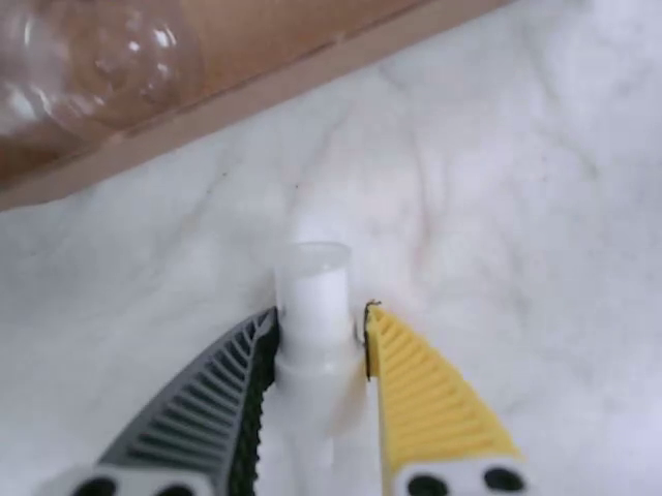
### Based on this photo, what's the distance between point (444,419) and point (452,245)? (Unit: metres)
0.069

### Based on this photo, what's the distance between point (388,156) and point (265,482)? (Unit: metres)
0.108

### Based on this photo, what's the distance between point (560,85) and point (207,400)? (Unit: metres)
0.134

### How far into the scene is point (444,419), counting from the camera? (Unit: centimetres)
8.6

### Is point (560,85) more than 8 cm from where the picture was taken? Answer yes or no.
Yes.

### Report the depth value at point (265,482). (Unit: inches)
5.8

